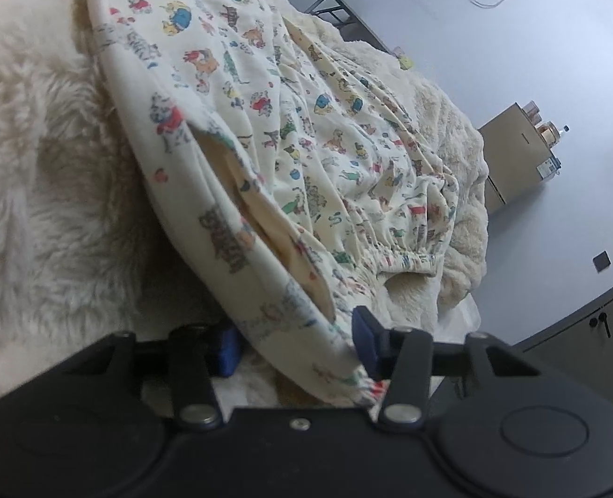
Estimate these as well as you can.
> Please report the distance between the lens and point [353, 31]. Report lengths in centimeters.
213.1
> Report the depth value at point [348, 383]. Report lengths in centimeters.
15.0
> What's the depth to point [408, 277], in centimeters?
36.1
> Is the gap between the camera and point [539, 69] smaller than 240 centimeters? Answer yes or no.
Yes.
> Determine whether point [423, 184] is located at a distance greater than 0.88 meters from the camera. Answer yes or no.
No.
